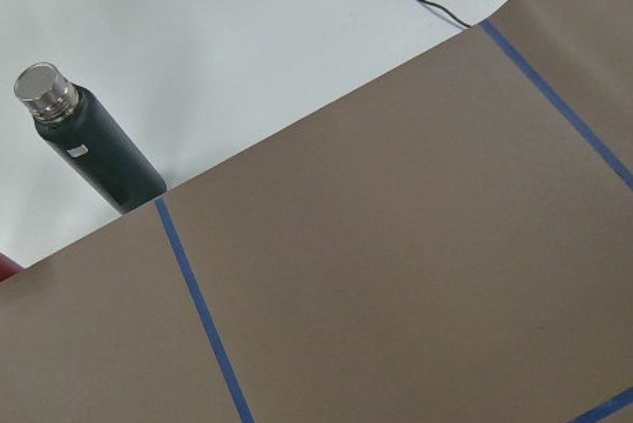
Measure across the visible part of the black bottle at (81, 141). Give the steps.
Physical size ≈ 6.6 cm
Opposite edges: (63, 157), (111, 117)
Apparent size = sqrt((111 - 63)^2 + (157 - 117)^2) = 62 px
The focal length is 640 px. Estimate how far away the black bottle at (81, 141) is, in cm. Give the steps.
Distance = focal length * physical size / apparent size = 640 * 6.6 / 62 = 68.1 cm
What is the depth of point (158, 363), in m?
0.60
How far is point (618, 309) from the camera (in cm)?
52.8
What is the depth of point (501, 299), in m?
0.55
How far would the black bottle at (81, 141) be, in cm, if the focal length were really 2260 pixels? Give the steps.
Distance = focal length * physical size / apparent size = 2260 * 6.6 / 62 = 240.6 cm
